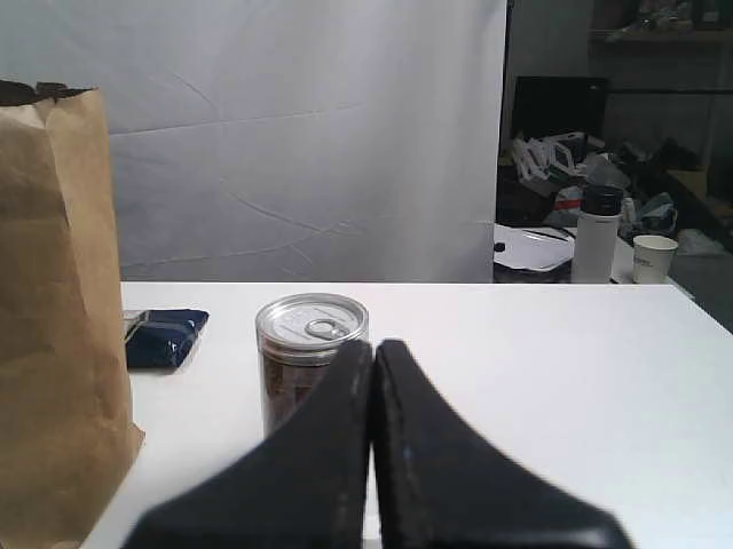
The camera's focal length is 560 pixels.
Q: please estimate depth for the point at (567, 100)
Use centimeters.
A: around 362.8 cm
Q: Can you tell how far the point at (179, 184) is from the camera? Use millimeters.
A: around 1043 mm
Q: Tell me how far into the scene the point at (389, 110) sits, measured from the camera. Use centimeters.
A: around 95.2 cm
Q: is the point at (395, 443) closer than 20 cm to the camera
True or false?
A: true
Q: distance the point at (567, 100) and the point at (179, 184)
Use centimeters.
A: around 317.1 cm
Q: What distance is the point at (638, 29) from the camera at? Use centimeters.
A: around 351.6 cm
